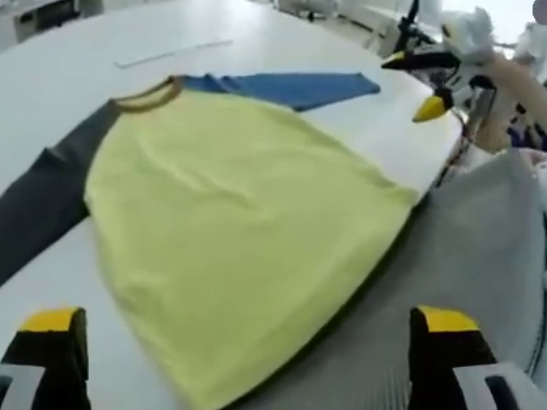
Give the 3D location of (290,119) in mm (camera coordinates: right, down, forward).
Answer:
(28, -133, 419)

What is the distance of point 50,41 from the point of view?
55.1cm

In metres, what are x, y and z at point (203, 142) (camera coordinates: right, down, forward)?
(-0.094, -0.084, 0.359)

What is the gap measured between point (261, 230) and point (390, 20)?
2337 mm

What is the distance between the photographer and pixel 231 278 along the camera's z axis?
0.25m

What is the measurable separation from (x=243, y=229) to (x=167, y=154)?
5.70 inches

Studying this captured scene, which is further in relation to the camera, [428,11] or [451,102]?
[428,11]

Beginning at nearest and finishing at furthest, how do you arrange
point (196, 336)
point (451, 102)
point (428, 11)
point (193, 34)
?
point (196, 336), point (451, 102), point (193, 34), point (428, 11)

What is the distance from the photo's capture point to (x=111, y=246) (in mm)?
239

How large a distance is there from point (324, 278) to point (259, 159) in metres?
0.17

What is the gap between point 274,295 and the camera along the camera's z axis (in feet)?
0.82

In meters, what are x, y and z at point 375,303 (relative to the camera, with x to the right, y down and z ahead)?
(0.108, 0.103, 0.265)

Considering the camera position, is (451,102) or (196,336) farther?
(451,102)

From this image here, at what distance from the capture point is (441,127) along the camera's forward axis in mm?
552

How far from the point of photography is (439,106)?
0.29 m

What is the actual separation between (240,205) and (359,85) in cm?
45.0

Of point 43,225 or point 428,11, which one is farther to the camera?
point 428,11

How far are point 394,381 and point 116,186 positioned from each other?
0.37 m

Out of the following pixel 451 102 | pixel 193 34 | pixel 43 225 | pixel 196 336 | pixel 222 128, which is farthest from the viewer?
pixel 193 34

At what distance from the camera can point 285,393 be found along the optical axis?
0.20m

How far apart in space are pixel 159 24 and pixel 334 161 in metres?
0.71

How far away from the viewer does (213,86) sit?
450 millimetres

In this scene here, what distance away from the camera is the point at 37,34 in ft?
5.60
